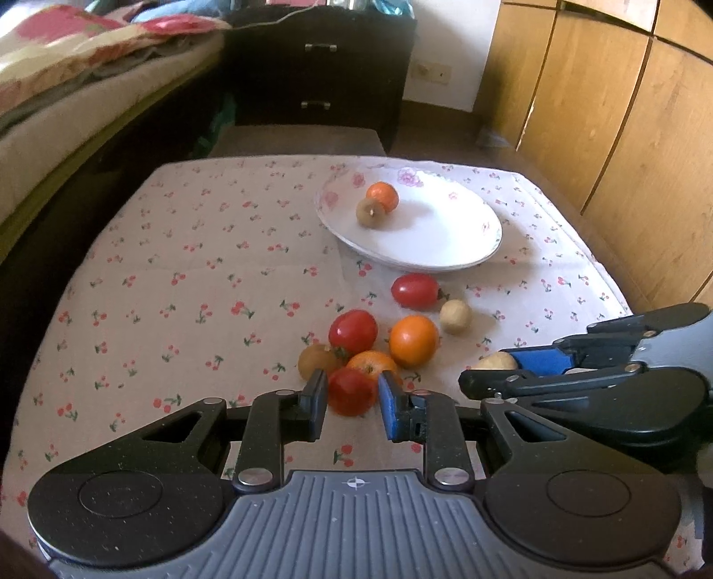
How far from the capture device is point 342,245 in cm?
31.0

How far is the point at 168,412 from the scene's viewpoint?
178mm

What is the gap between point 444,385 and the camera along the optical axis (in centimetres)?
22.2

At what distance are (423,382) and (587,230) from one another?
85.3 centimetres

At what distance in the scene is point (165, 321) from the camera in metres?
0.22

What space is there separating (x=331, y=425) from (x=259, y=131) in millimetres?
514

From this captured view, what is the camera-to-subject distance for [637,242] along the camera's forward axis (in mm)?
581

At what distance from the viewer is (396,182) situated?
1.234ft

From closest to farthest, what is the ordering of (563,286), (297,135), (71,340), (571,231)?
(71,340), (563,286), (571,231), (297,135)

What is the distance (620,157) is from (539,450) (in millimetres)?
920

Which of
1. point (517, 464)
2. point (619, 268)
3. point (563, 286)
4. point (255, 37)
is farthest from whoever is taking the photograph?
point (255, 37)

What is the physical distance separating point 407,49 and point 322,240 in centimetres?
88.9

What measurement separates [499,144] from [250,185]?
117.2 cm

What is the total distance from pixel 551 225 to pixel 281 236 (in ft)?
1.15

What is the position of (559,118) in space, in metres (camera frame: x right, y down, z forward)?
(0.644, -0.576, 0.787)

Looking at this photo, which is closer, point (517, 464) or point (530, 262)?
point (517, 464)

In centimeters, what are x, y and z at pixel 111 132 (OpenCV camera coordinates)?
(-33.1, -23.0, 31.9)

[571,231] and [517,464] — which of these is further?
[571,231]

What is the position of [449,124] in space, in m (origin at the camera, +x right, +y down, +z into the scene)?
(0.436, -0.812, 1.332)

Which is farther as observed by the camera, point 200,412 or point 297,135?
point 297,135

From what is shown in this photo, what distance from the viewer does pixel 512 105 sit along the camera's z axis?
1.01m

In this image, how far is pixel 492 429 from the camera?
8.1cm

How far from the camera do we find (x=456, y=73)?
1.18 metres
